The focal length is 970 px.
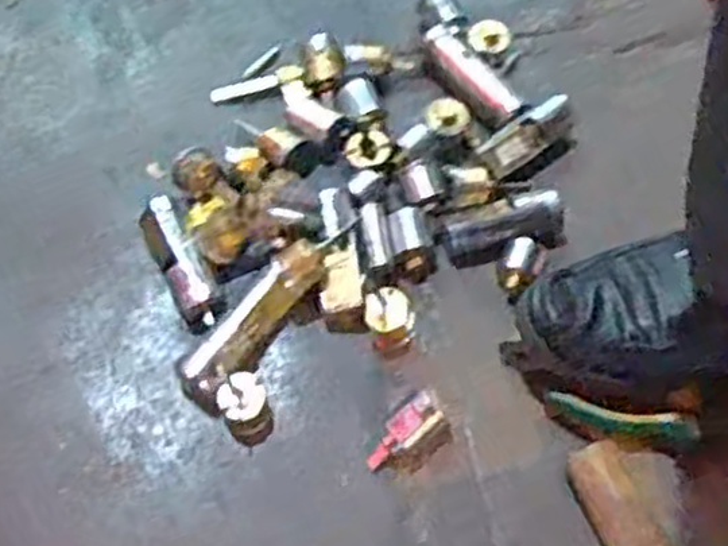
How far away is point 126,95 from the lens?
2.276 ft

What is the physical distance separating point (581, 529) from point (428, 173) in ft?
0.787

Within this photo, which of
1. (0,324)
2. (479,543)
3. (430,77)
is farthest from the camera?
(430,77)

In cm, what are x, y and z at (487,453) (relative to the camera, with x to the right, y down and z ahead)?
(7.5, 11.0, 58.8)

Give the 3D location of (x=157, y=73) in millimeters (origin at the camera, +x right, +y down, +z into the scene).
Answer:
(-150, -144, 702)

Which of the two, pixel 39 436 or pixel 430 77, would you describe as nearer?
pixel 39 436

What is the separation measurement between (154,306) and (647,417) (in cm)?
31.5

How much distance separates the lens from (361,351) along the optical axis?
2.013ft

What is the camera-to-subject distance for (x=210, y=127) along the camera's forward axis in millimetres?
679

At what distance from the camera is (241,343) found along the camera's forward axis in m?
0.590

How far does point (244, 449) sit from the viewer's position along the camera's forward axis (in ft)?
1.935

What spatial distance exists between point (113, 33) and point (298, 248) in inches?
9.77

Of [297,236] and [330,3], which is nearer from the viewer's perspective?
[297,236]

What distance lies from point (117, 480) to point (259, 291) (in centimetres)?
14.2

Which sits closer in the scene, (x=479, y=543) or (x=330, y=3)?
(x=479, y=543)

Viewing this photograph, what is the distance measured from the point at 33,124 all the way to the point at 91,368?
18.7 cm

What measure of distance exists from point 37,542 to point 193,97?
315mm

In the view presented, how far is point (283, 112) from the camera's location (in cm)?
66.8

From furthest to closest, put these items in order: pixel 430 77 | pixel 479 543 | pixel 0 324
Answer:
1. pixel 430 77
2. pixel 0 324
3. pixel 479 543

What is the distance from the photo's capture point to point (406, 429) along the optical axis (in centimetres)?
57.8

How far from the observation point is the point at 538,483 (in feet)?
1.882

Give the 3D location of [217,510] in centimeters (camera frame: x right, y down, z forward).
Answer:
(-8.7, 14.1, 57.9)

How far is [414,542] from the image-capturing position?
568mm
